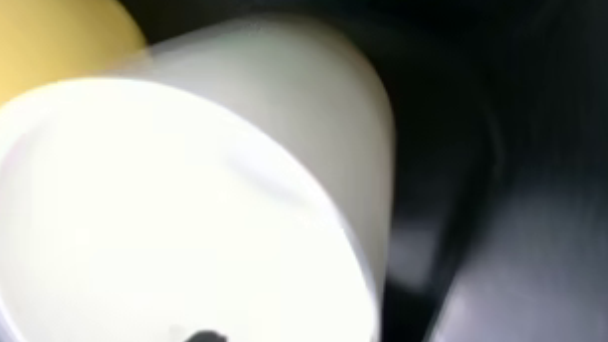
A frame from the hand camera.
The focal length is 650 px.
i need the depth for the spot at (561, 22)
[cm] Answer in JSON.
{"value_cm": 16.5}

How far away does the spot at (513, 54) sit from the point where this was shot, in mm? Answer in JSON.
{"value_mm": 170}

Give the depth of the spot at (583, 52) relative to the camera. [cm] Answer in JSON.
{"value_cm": 16.4}

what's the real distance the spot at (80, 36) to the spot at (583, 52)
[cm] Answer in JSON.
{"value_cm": 13.1}

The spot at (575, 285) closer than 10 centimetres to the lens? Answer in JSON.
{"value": false}

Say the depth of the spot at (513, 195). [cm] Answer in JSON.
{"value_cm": 17.7}

